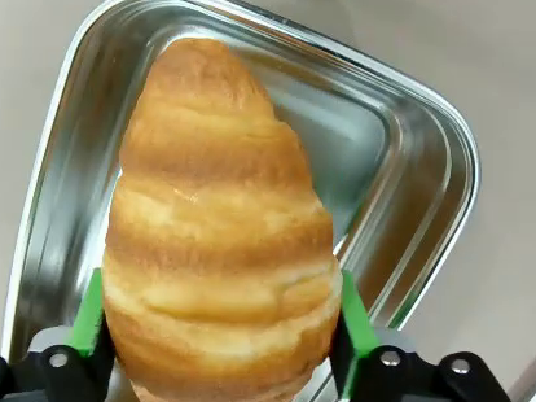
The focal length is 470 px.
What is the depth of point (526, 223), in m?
0.18
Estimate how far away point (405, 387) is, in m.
0.09
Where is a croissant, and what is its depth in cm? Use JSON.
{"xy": [219, 208], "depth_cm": 9.8}
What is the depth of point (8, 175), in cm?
20.3
